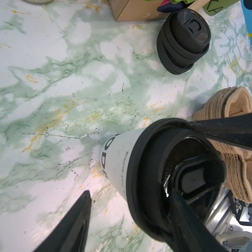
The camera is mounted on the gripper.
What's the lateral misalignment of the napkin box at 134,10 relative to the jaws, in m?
Right by 0.01 metres

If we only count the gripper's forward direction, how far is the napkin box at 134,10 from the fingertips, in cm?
Approx. 20 centimetres

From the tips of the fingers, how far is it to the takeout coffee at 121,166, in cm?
Approx. 2 centimetres

